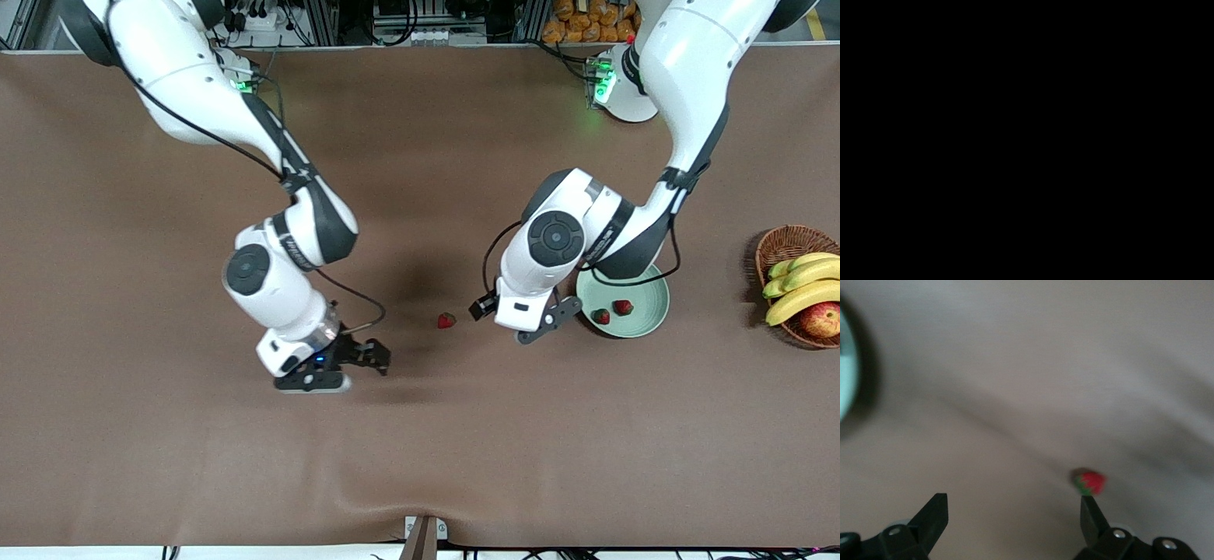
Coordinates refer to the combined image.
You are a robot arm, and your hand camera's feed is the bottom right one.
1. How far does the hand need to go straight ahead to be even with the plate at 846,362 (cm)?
8.1 centimetres
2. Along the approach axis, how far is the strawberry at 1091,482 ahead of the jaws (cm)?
9.8 centimetres
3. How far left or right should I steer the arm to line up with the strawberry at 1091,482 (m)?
0.083 metres to the right
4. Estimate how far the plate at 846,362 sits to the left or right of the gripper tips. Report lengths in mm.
180 millimetres to the left
